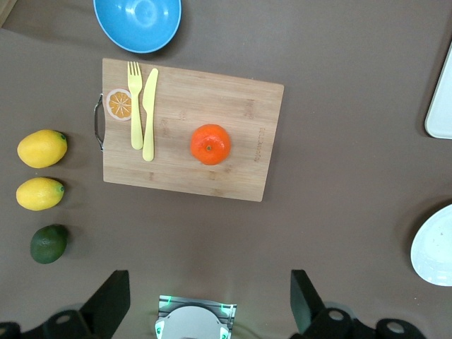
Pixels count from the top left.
To move toward the wooden cutting board seen at (193, 99), should the gripper go up or down in the image?
Answer: up
Is the orange seen at (210, 141) too far for the gripper's fingertips, given they can travel 19 inches at most? Write 1 for yes and 0 for no.
Answer: 0
i'm wondering: would 30 inches forward take the fingertips past the wooden cutting board seen at (193, 99)? Write 1 for yes and 0 for no.
Answer: 1
In image terms, is the needed movement of the wooden cutting board seen at (193, 99) to the left or to the right to align it with the gripper?
Answer: right
